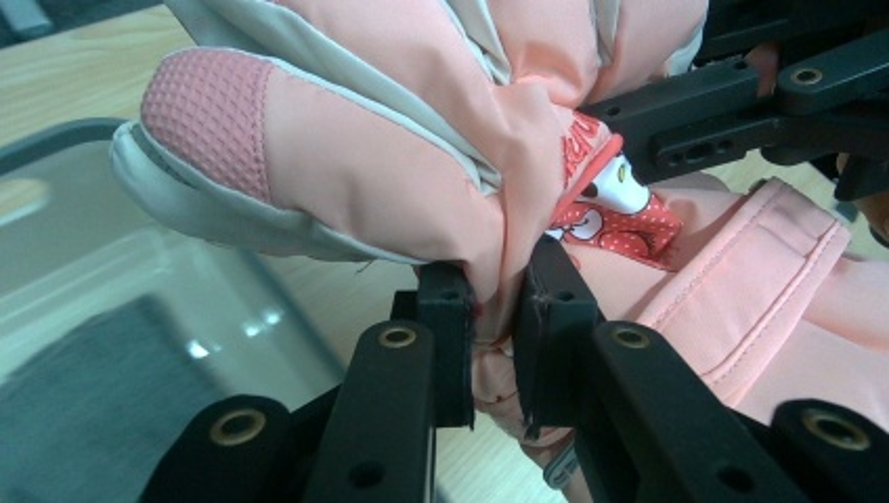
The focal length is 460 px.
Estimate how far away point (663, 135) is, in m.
0.093
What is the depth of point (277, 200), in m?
0.072
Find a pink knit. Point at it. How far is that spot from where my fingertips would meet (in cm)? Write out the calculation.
Where the fingertips would meet: pixel (483, 282), depth ≈ 11.4 cm
Pink knit: pixel (204, 95), depth ≈ 6.7 cm
Ahead = object depth - fingertip depth = 6.7 - 11.4 = -4.7 cm
Right of the fingertips ≈ -4.5 cm
Down from the fingertips ≈ -3.1 cm
Total distance = sqrt(ahead^2 + right^2 + down^2) = sqrt((-4.7)^2 + (-4.5)^2 + (-3.1)^2) = 7.2 cm
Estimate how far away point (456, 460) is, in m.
0.262
